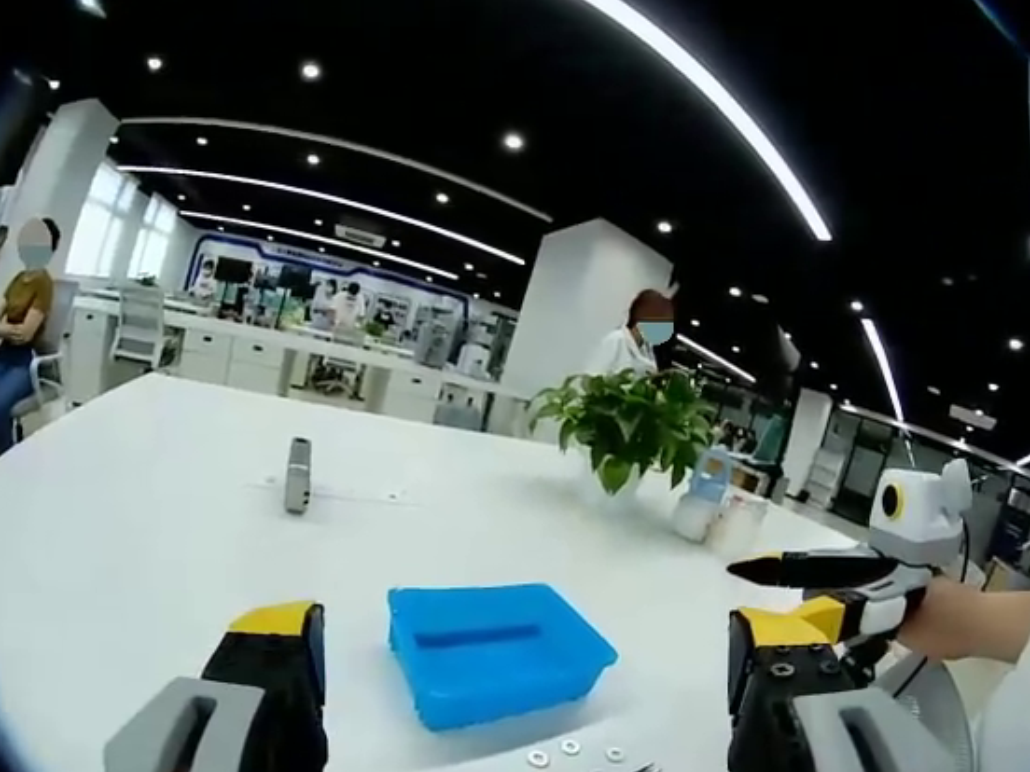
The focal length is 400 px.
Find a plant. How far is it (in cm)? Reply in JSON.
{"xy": [640, 422], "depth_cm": 72.8}
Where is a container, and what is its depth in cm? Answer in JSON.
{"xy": [491, 653], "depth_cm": 31.4}
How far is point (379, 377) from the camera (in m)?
2.782
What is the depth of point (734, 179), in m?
2.017
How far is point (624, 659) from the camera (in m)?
0.351
